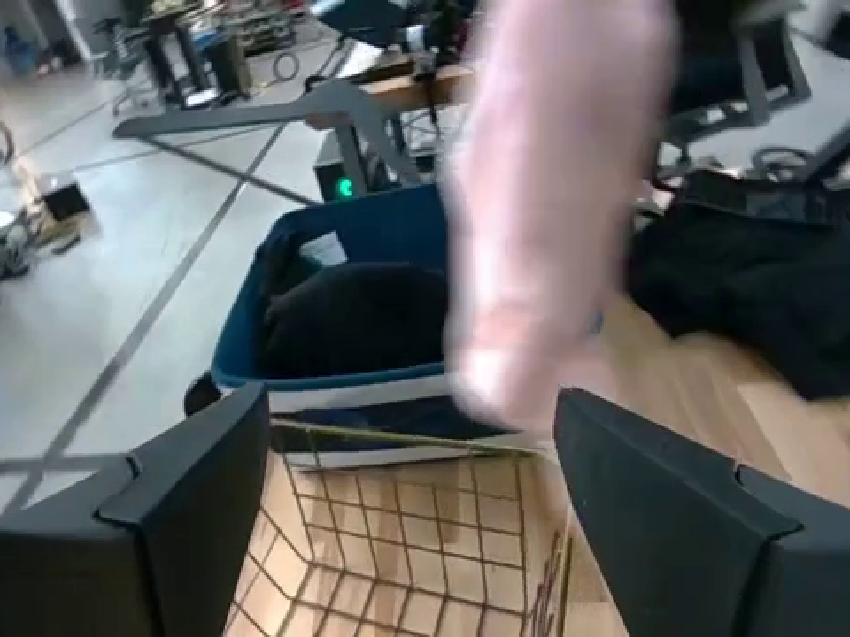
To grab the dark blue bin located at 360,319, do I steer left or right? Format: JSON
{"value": "left"}

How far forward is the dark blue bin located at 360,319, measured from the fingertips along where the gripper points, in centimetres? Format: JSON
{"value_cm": 29.5}

